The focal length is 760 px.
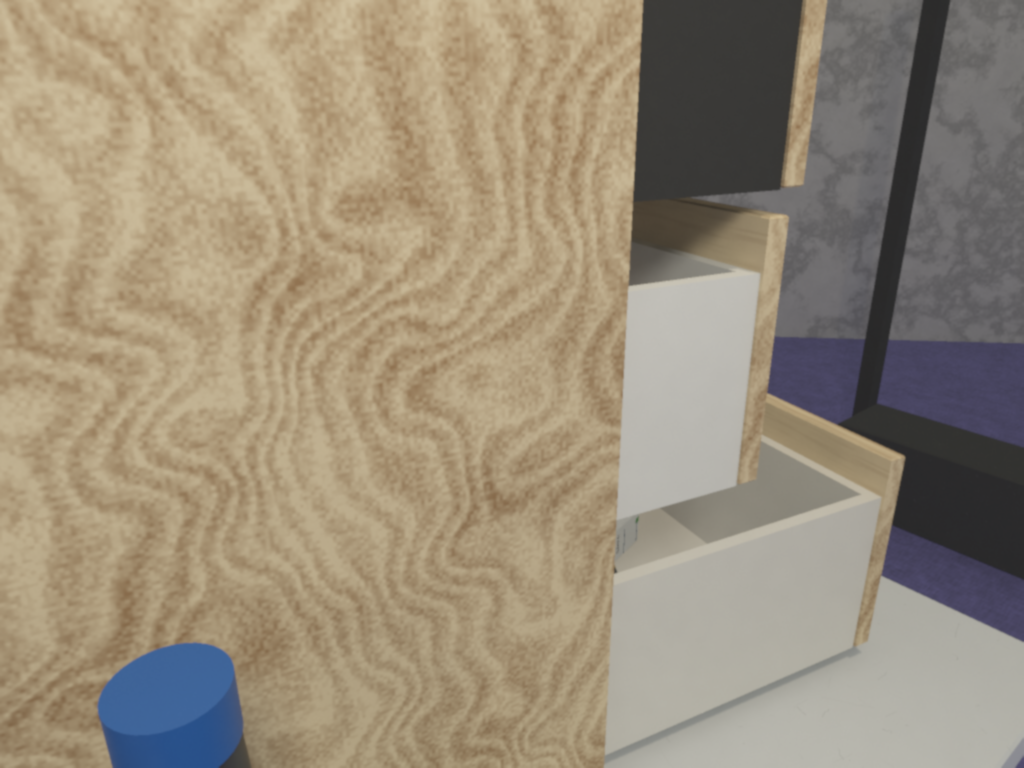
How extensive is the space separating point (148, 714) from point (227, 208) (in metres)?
0.143

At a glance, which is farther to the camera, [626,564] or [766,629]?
[626,564]

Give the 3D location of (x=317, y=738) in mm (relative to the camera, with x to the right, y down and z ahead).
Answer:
(-81, 147, 315)

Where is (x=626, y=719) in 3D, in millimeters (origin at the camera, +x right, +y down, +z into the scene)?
(65, 190, 429)

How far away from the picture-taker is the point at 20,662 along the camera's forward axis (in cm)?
25.0

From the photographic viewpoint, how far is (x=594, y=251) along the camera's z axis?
299 mm

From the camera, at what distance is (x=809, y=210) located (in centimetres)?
301.9

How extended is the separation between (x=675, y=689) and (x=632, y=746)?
45mm

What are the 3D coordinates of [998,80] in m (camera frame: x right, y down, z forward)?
(1.785, -1.114, 2.782)

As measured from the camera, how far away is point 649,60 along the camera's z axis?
30.1 centimetres

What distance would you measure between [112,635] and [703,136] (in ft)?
0.980

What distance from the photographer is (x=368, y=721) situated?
1.065 feet

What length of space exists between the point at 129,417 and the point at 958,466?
1.814 meters

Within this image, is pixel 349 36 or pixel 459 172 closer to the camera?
pixel 349 36

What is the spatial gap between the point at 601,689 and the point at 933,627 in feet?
0.998

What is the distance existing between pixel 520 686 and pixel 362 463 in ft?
0.489

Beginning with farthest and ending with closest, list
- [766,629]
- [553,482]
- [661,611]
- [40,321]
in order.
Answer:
1. [766,629]
2. [661,611]
3. [553,482]
4. [40,321]

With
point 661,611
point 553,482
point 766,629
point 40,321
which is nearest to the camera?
point 40,321

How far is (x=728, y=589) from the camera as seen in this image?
1.418ft

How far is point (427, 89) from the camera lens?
249mm

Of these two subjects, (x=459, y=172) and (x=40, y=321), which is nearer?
(x=40, y=321)

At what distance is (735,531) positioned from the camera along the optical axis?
59.0 cm

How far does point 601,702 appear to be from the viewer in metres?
0.389
